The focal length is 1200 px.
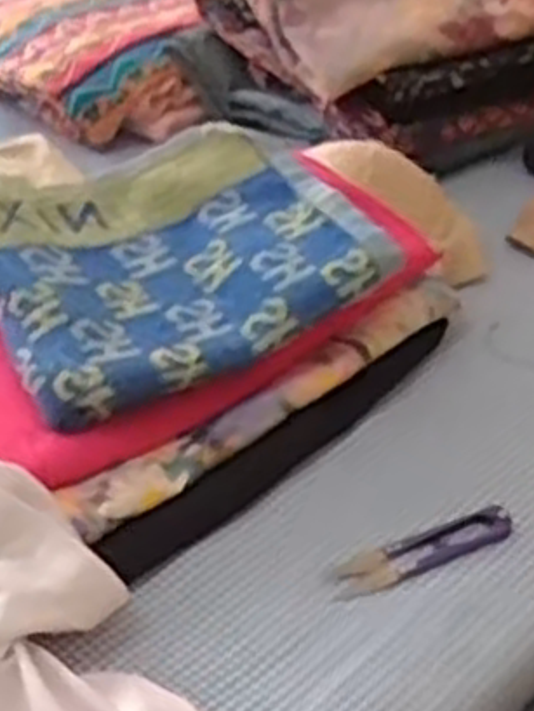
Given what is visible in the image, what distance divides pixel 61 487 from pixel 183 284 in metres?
0.147

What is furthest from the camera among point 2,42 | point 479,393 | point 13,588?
point 2,42

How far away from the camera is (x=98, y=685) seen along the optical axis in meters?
0.521

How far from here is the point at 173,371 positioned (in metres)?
0.630

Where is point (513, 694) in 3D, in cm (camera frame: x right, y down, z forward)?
(11.7, 16.1, 55.5)

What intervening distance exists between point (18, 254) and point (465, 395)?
264 mm

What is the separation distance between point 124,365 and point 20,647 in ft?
0.519

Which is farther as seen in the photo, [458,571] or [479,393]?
[479,393]

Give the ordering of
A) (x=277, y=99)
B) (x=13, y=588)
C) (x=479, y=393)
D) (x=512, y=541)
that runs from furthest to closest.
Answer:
1. (x=277, y=99)
2. (x=479, y=393)
3. (x=512, y=541)
4. (x=13, y=588)

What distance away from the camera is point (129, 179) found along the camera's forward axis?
2.412ft

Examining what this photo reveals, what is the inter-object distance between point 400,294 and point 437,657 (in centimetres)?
24.2

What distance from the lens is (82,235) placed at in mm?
711

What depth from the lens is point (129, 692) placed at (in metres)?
0.513

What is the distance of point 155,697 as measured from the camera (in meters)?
0.507

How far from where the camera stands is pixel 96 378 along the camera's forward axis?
1.996 feet

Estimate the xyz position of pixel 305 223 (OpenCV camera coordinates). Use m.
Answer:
(0.023, -0.076, 0.699)

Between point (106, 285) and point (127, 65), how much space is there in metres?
0.338

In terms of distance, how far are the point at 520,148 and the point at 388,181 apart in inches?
6.90

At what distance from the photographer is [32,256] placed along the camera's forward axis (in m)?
0.680

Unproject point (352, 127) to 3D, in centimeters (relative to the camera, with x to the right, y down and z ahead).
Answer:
(6.1, -16.1, 85.5)

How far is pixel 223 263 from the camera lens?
2.278 ft

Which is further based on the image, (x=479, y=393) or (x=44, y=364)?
(x=479, y=393)

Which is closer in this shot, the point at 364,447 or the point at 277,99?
the point at 364,447
